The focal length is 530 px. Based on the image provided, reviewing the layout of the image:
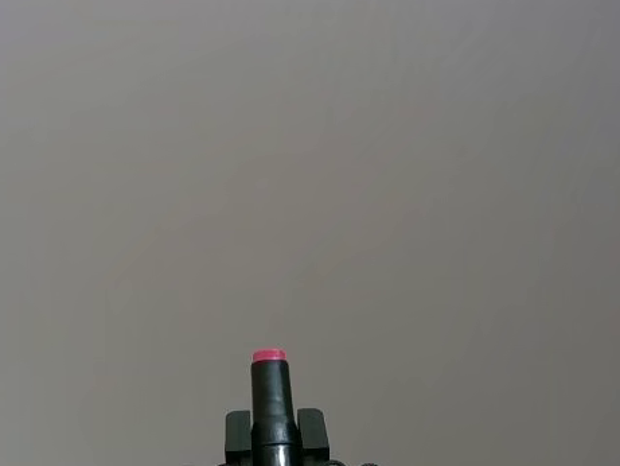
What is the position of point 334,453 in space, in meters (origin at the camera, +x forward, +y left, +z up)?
(0.292, -0.013, -0.124)

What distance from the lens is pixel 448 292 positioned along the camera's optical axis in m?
0.269

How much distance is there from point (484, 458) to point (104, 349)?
0.750 feet

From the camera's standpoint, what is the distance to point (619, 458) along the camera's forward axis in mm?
259

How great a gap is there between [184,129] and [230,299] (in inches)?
3.83

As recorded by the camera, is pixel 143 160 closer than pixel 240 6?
No

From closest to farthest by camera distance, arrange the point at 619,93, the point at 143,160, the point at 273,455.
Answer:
the point at 273,455, the point at 619,93, the point at 143,160

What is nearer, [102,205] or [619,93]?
[619,93]

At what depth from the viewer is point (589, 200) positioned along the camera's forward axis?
24.8cm

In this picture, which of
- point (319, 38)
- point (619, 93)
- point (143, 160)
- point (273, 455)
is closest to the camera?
point (273, 455)

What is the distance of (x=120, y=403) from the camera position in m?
0.322

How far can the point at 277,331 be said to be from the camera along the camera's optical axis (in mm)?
292

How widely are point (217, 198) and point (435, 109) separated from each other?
0.120 metres

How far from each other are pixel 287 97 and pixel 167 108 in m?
0.068

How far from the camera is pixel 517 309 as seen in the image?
0.861ft

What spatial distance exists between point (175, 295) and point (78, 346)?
81mm

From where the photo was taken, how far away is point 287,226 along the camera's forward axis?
0.284m

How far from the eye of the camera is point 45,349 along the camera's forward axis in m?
0.330

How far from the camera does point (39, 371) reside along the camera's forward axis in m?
0.333

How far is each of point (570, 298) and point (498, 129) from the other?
0.280 ft

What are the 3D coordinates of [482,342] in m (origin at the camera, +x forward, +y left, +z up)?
(0.268, -0.085, -0.055)

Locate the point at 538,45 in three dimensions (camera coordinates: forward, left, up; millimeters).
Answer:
(242, -98, 80)

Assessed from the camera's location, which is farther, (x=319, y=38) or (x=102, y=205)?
(x=102, y=205)
